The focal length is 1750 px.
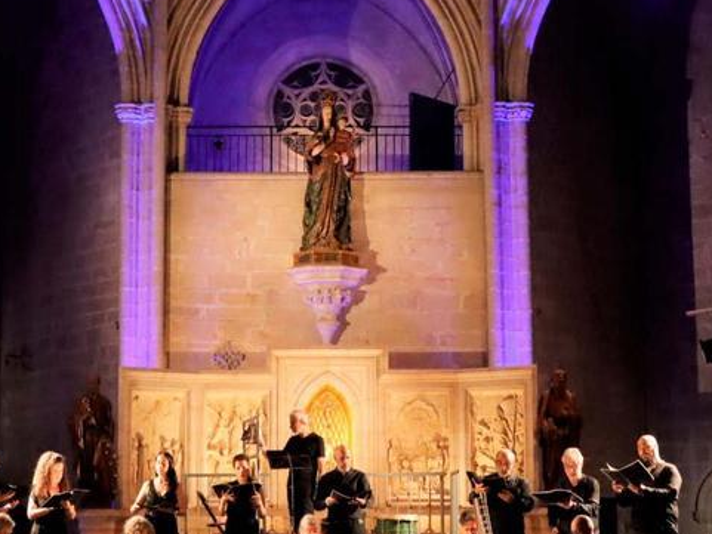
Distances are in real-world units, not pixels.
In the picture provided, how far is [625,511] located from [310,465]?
24.5ft

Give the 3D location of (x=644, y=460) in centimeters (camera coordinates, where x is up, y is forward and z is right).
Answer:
(-172, 1571, 257)

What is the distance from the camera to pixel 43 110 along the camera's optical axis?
22542mm

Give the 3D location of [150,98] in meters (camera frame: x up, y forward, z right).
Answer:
(1.99, 20.56, -2.43)

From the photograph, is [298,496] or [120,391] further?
[120,391]

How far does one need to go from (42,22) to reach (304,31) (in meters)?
3.52

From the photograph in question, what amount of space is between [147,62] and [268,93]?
3.19m

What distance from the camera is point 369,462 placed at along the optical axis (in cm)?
1902

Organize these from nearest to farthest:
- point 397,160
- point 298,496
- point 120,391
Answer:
point 298,496
point 120,391
point 397,160

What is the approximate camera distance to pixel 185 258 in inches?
804

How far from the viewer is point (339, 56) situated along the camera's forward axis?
23632 millimetres

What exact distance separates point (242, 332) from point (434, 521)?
3264 millimetres

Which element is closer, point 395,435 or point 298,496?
point 298,496

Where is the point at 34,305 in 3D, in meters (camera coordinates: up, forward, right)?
(-0.49, 22.20, -4.08)

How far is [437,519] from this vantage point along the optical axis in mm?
18881

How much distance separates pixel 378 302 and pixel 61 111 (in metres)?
5.04

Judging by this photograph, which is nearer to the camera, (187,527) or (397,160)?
(187,527)

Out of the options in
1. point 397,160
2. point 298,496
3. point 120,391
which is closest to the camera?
point 298,496

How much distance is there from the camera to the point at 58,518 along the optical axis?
14849 millimetres

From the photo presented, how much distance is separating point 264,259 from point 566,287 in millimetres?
3907

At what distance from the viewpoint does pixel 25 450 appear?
72.1 ft

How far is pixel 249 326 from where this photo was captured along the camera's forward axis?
20.3 m

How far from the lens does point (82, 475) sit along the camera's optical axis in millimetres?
19159
